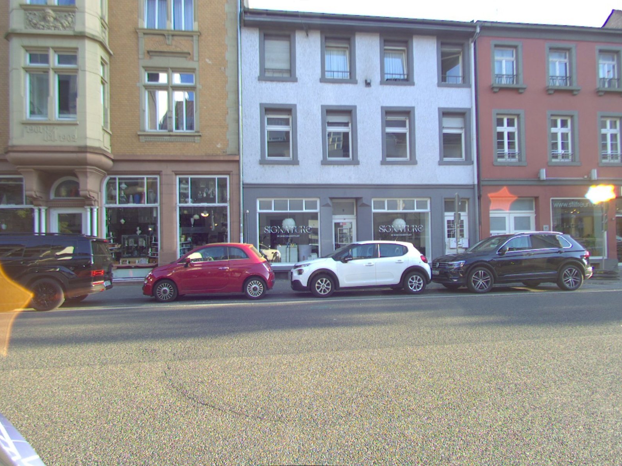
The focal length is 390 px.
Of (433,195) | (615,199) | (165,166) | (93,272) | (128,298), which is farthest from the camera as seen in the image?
(615,199)

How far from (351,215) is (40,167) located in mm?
10771

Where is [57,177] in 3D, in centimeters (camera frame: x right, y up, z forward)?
(-873, 186, 1324)

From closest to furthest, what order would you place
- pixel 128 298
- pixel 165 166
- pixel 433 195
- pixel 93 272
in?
pixel 93 272 < pixel 128 298 < pixel 165 166 < pixel 433 195

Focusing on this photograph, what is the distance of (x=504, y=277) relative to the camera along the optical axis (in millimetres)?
10607

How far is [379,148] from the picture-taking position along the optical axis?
49.1 feet

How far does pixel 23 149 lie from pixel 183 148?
15.7 ft

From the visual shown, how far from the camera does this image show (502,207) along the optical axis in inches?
627

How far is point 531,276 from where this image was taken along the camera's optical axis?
34.9 ft

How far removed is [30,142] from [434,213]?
1418 cm

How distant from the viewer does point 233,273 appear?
1001cm

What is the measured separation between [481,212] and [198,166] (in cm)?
1106

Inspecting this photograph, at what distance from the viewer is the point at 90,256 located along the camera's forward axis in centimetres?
900

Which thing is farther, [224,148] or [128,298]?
[224,148]

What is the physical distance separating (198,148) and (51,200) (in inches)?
206

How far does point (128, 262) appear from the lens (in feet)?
46.6

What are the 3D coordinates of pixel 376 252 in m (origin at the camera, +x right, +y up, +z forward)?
(1.77, -0.52, 10.47)

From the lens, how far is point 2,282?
8372 mm

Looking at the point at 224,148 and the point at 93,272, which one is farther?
the point at 224,148

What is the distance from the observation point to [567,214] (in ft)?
70.1

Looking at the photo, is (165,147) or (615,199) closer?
(165,147)

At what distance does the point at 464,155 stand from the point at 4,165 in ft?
55.5

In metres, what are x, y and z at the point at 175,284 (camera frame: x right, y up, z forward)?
(-3.46, -1.29, 9.87)
